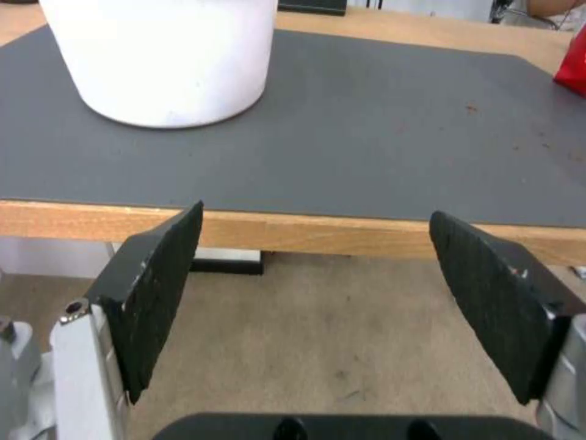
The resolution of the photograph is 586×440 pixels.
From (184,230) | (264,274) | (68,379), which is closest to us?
(68,379)

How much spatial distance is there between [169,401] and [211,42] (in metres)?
0.83

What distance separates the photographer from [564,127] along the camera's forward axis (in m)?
0.35

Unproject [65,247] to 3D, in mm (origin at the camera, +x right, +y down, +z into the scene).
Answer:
(-820, 66, 1071)

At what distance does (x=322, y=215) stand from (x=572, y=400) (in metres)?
0.16

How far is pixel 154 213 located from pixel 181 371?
0.81 meters

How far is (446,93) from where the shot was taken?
0.38 metres

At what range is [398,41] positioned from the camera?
1.782 feet

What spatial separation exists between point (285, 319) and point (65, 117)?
85.7cm

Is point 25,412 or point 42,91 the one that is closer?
point 25,412

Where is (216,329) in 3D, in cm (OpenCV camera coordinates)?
(-25.2, 26.5, 99.4)

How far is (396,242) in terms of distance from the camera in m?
0.22

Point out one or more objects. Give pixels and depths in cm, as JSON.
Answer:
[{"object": "mat", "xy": [366, 140], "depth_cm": 28.7}]

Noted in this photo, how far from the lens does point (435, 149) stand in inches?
11.35

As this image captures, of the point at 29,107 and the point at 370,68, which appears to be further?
the point at 370,68

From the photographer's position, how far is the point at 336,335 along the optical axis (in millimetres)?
1017

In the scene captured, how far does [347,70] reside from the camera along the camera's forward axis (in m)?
0.41

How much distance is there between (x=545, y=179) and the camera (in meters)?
0.27
